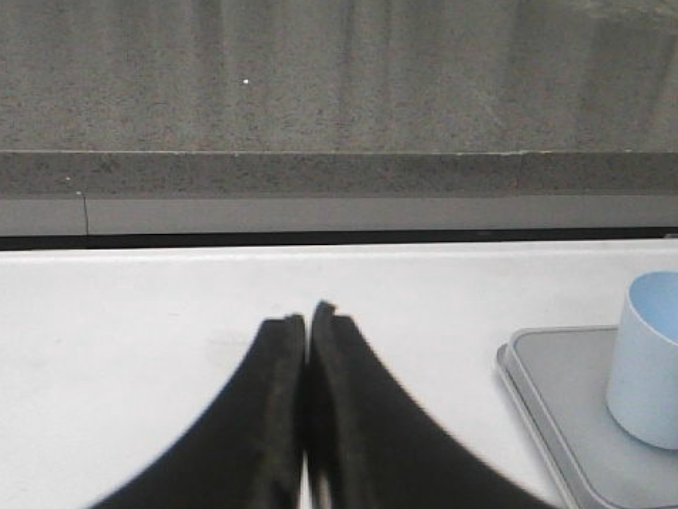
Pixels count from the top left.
What depth would a depth sensor at the camera report for point (x=359, y=454)? Use cm. Answer in a sentence. Answer: From the viewpoint of this photo, point (x=359, y=454) is 7.9 cm away.
Could you tell me how far apart point (x=362, y=224) and point (x=489, y=156) really are? Use cm. Answer in a sentence. Answer: The direct distance between point (x=362, y=224) and point (x=489, y=156) works out to 12.7 cm.
How much more distant than point (x=541, y=398) is point (x=153, y=146)? Use cm. Answer in a sentence. Answer: Relative to point (x=541, y=398), point (x=153, y=146) is further back by 10.8 cm.
Let me know whether point (x=284, y=304) is farther from the camera than 37 cm. Reply YES or NO. Answer: YES
